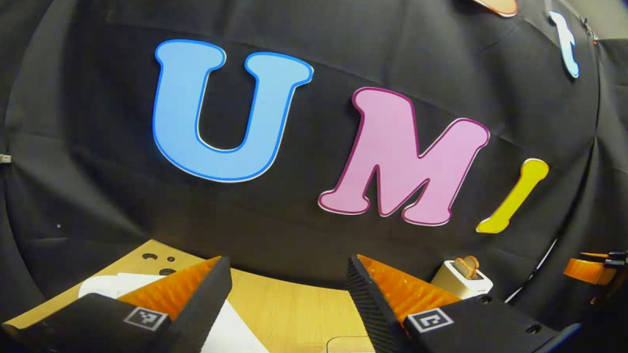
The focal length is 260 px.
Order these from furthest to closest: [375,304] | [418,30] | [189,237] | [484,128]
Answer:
[189,237] > [484,128] > [418,30] > [375,304]

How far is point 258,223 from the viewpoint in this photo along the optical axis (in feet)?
1.884

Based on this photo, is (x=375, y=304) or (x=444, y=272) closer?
(x=375, y=304)

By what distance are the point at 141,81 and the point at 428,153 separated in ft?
2.100

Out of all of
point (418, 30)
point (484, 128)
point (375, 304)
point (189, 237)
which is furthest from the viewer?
point (189, 237)

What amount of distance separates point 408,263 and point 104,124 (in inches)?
36.02

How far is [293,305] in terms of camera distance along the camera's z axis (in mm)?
609

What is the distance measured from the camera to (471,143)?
0.473m

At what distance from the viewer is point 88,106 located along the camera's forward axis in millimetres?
425

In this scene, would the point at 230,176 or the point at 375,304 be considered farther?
the point at 230,176

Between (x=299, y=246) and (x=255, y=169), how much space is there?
260mm

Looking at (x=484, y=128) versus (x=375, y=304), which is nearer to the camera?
(x=375, y=304)

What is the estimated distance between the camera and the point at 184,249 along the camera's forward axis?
0.660 metres

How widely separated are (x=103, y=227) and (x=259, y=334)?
23.09 inches

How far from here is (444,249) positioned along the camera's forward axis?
2.059ft

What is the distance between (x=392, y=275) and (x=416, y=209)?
1.531ft

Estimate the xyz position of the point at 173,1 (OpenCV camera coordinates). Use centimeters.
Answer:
(-30.0, -42.3, 35.2)

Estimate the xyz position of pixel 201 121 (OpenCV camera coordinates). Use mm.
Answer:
(-226, -121, 455)

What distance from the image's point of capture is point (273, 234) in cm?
59.0

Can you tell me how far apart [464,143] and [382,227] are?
0.286 m

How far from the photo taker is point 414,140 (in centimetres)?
46.9

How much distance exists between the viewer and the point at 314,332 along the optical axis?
0.515 m

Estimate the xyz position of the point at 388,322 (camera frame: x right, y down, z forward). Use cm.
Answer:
(3.0, 6.6, 8.0)
